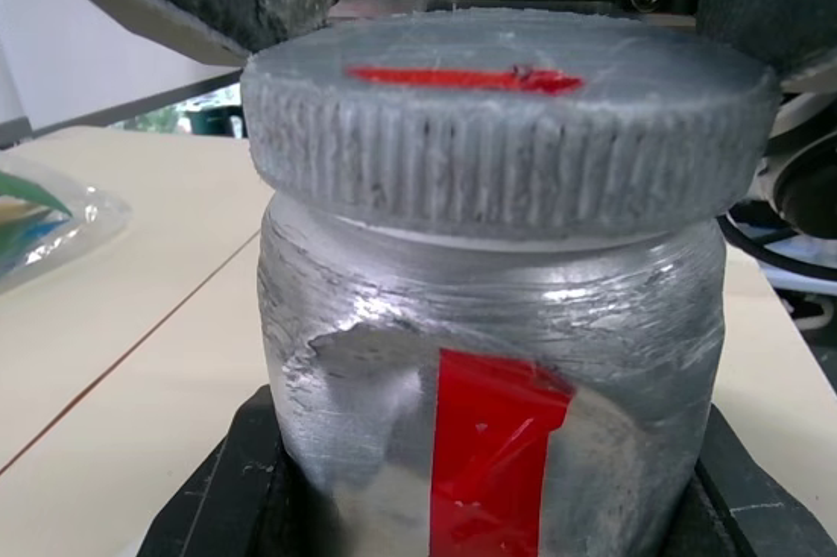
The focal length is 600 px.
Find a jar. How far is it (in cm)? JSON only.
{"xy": [486, 475], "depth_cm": 5.8}
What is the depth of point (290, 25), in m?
0.070
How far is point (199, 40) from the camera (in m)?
0.063
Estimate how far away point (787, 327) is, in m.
0.352
